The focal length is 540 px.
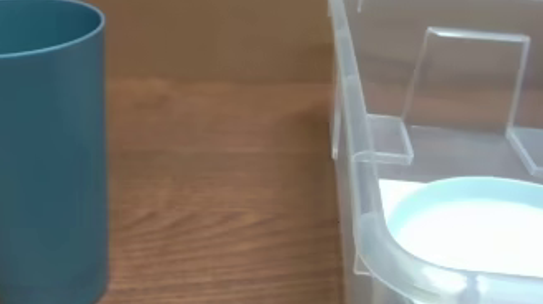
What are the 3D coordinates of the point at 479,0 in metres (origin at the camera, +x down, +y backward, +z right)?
(-0.121, -0.442, 0.165)

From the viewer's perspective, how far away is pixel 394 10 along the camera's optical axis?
446 mm

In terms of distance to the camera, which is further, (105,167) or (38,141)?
(105,167)

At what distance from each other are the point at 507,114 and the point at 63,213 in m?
0.406

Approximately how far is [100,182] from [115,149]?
0.642 ft

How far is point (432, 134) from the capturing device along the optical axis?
1.654 ft

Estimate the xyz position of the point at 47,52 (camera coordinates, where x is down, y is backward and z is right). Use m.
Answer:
(-0.040, -0.211, -0.091)

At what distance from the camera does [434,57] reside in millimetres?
471

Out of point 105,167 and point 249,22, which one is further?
point 249,22

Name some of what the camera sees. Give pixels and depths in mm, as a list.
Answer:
- blue cup [14,156]: 229 mm

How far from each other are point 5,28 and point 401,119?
352mm

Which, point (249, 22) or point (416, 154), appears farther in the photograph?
point (249, 22)

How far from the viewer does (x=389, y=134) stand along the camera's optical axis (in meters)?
0.495

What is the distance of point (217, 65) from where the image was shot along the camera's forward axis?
60.5 cm

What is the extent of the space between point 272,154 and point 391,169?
102mm

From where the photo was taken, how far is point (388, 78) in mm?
484

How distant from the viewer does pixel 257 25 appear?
0.584m

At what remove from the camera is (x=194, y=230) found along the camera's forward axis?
0.378 m
